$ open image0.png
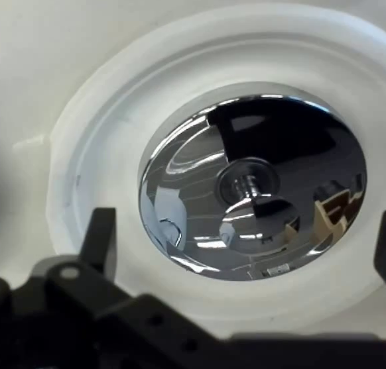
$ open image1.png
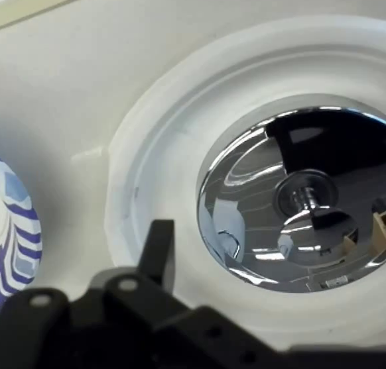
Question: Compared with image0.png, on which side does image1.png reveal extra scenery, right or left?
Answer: Left

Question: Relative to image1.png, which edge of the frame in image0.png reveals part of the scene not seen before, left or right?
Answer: Right

